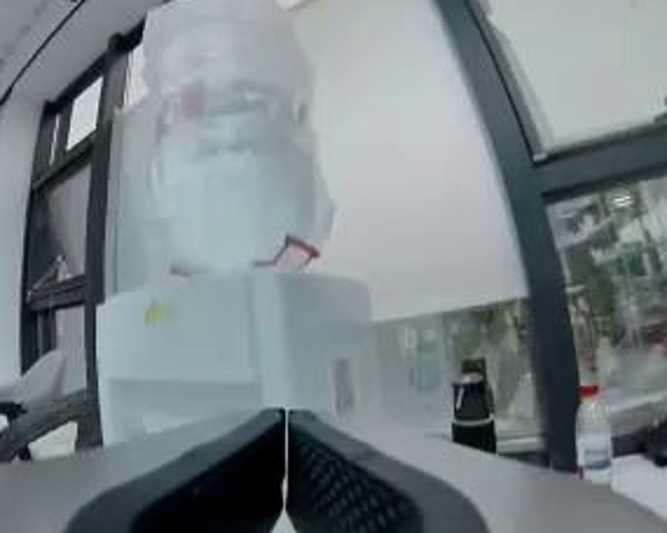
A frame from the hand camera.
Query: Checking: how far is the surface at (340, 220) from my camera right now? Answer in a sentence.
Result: The depth of the surface at (340, 220) is 1020 millimetres.
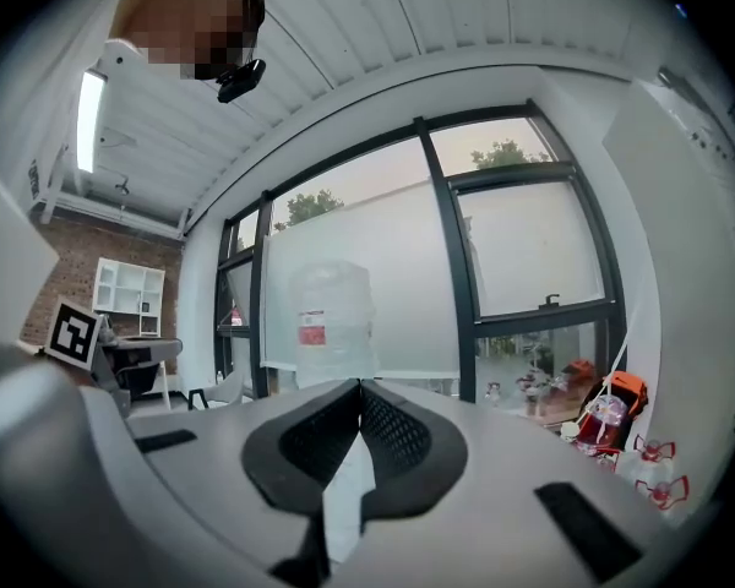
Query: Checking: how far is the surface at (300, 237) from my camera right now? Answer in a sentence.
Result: The depth of the surface at (300, 237) is 1504 millimetres.
